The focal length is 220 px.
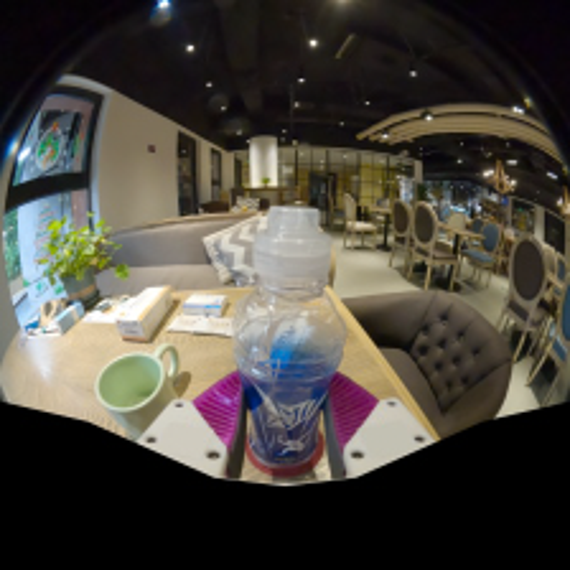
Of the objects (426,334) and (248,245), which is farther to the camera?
(248,245)

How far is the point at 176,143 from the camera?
2767mm

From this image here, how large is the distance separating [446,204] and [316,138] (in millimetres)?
3997

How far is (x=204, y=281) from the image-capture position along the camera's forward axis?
1187 millimetres

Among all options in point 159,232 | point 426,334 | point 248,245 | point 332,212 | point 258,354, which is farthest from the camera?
point 332,212

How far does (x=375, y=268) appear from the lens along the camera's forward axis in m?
2.973

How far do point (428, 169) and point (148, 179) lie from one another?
22.731 feet

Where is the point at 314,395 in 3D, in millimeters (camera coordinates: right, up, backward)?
(13, -54, -98)

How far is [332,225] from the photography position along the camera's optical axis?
5.809 metres

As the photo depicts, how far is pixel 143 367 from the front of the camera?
231mm

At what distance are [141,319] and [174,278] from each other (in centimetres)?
95.6

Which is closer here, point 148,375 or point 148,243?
point 148,375

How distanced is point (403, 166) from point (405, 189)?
2.738ft

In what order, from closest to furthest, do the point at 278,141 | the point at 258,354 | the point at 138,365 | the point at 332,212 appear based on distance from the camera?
the point at 258,354 < the point at 138,365 < the point at 278,141 < the point at 332,212

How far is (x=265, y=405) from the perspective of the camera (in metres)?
0.099

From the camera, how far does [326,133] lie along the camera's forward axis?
481.9 centimetres

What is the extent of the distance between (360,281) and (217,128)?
14.567ft

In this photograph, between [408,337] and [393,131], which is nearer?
[408,337]

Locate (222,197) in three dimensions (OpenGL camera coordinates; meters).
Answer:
(-1.603, 2.175, -5.140)

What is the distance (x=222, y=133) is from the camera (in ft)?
13.841

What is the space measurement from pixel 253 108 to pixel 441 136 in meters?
4.022

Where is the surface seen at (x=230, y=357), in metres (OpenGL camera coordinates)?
(-0.094, -0.124, -0.351)

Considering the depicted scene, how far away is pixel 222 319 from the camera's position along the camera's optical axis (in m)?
0.458
